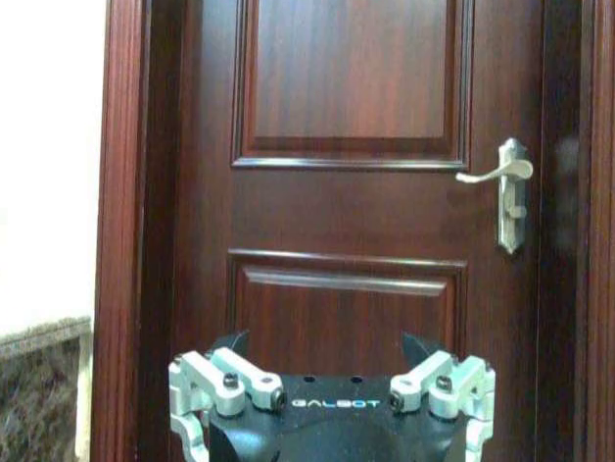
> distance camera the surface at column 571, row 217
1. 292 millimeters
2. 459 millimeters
2. 459 millimeters
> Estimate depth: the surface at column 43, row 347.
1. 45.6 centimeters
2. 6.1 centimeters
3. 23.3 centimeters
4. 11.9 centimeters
1. 45.6 centimeters
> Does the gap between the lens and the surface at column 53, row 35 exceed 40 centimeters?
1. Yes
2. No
1. Yes
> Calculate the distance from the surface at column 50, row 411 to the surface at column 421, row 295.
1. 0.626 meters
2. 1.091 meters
1. 0.626 meters
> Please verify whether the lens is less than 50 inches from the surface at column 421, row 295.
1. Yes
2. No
1. Yes
